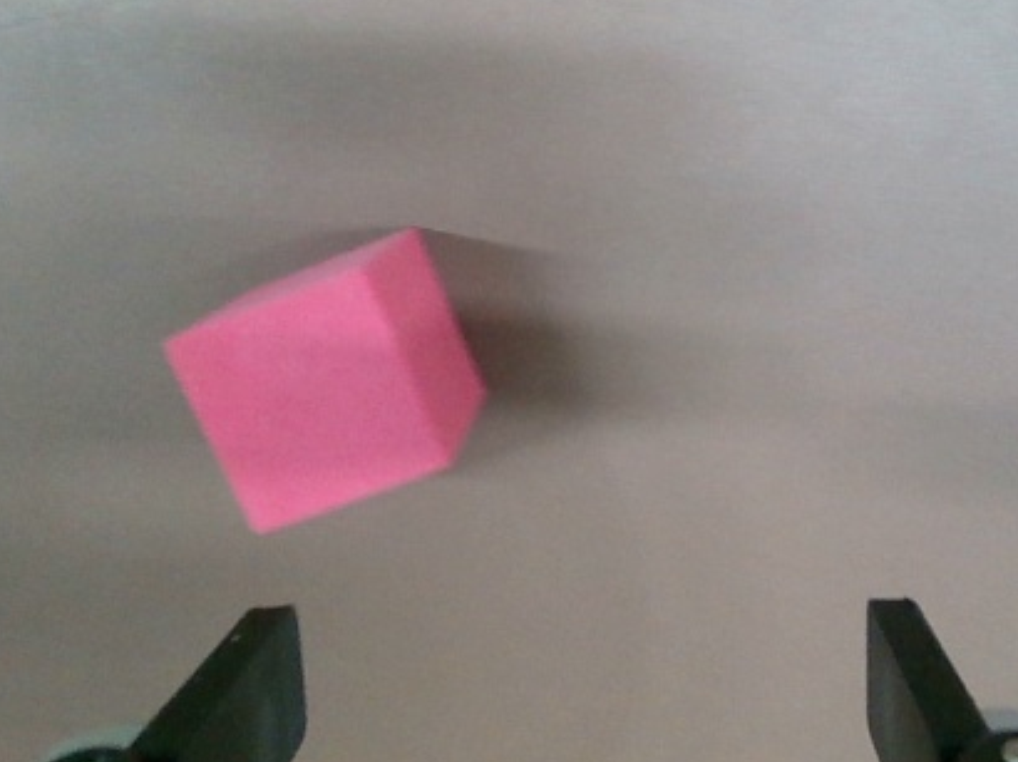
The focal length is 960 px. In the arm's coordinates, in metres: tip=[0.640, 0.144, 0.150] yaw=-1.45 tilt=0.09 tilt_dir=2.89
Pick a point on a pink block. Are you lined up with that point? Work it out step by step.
Pink block: pixel (333, 385)
Where the gripper would land: (629, 351)
Error right in the image ≈ -0.077 m
Error up in the image ≈ 0.008 m (measured in the arm's xy plane; from this camera angle, the point appears below the landing spot)
Image right, in the arm's axes = (cos(yaw), sin(yaw)) = (cos(-1.45), sin(-1.45)) = (0.121, -0.993)
Image up, in the arm's axes = (-sin(yaw), cos(yaw)) = (0.993, 0.121)
Move = error right × image right + error up × image up = -0.077 × (0.121, -0.993) + 0.008 × (0.993, 0.121) = (-0.001, 0.077) m
Goal = tip + move = (0.640, 0.144) + (-0.001, 0.077) = (0.639, 0.221) m
Distance to move = √((-0.001)² + 0.077²) = 0.077 m
Lined up (within 0.02 m)? 0.077 ≥ 0.02, so no
